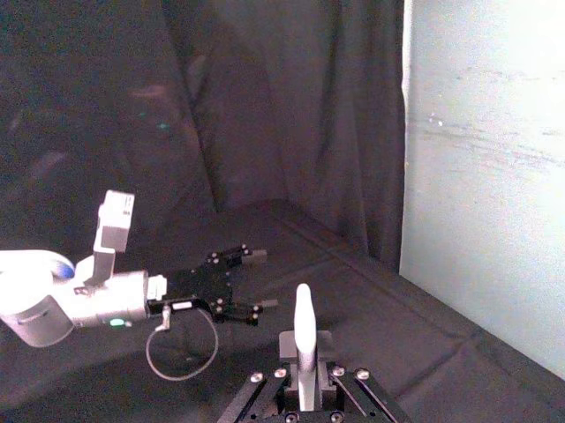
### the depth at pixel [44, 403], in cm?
43.2

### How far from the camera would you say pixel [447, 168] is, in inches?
31.5

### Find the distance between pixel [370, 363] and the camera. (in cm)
44.5

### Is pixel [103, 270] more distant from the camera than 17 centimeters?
yes

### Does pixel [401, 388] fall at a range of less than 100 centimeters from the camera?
yes

